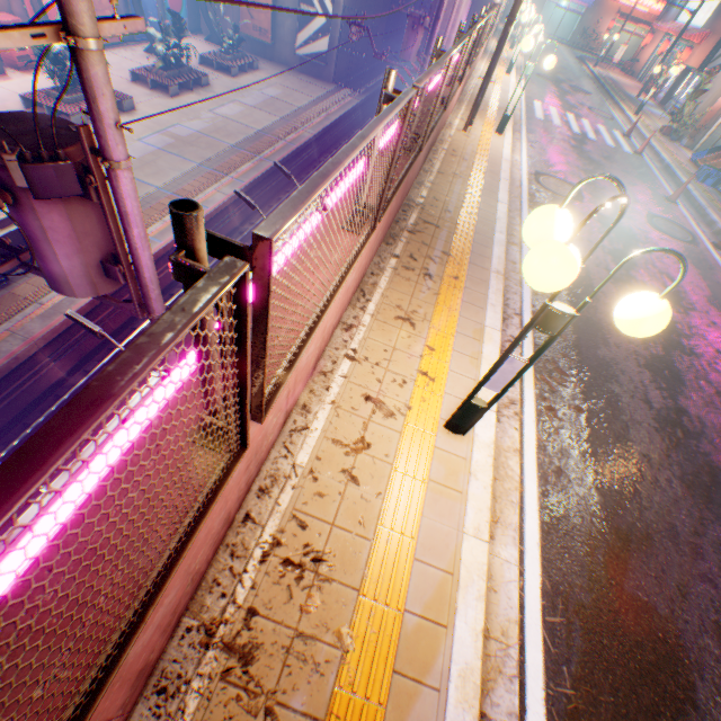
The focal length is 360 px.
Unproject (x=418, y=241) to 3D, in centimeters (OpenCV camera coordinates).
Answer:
(93, -190, 578)

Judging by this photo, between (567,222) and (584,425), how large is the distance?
3.12 metres

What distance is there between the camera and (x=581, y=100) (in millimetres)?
19500

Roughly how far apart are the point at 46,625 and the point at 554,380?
5150 millimetres

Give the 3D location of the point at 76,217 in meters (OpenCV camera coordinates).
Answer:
(-2.79, -1.40, 3.53)

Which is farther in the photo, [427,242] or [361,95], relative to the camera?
[361,95]

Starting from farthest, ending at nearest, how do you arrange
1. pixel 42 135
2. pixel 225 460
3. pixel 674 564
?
1. pixel 674 564
2. pixel 42 135
3. pixel 225 460

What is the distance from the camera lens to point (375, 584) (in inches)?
103

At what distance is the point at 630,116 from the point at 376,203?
23442 millimetres

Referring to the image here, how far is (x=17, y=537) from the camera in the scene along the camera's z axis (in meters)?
2.67

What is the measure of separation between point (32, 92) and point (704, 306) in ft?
87.5

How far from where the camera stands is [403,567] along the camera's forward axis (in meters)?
2.72

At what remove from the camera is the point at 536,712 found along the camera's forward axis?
99.6 inches

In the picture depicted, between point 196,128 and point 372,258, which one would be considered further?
point 196,128

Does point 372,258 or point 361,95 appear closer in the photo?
point 372,258

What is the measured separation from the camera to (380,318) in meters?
4.42

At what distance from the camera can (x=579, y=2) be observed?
3778 centimetres

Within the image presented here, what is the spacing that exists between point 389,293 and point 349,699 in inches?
155

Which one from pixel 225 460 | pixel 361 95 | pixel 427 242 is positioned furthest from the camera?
pixel 361 95

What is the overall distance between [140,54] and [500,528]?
115ft

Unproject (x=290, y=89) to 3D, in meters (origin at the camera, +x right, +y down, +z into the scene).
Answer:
(-5.33, -20.53, 27.31)

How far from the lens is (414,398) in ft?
12.3

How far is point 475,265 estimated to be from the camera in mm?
5730
